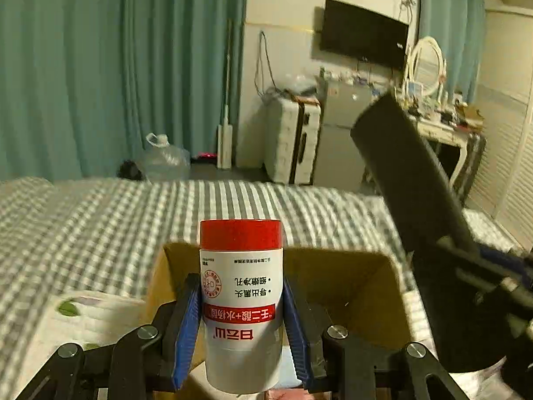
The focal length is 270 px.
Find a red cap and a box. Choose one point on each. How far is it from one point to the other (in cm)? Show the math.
Red cap: at (218, 234), depth ≈ 10.3 cm
Box: at (356, 286), depth ≈ 27.4 cm
Gap across the image ≈ 15.6 cm
Depth gap = 27.4 − 10.3 = 17.1 cm
Distance = √(gap across the image² + depth gap²) = √(15.6² + 17.1²) = 23.1 cm
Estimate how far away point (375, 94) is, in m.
1.523
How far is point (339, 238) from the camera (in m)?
0.400
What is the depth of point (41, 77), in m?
0.853
